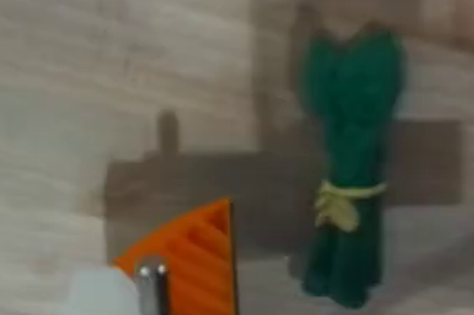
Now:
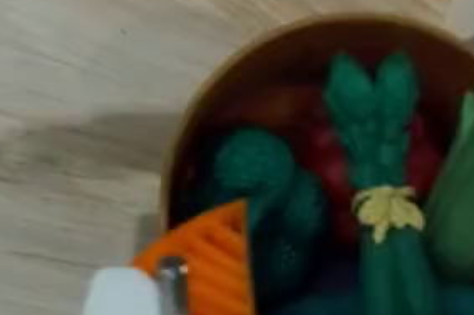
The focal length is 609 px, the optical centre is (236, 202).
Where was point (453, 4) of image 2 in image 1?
out of view
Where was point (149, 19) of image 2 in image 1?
out of view
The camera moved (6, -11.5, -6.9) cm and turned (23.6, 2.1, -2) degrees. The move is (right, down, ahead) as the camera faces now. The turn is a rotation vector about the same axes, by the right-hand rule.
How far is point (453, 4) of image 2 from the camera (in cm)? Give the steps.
Same point in image 1: out of view, so can't triangulate
Depth ≈ 30.7 cm
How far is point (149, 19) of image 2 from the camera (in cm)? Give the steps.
Same point in image 1: out of view, so can't triangulate
Depth ≈ 29.4 cm
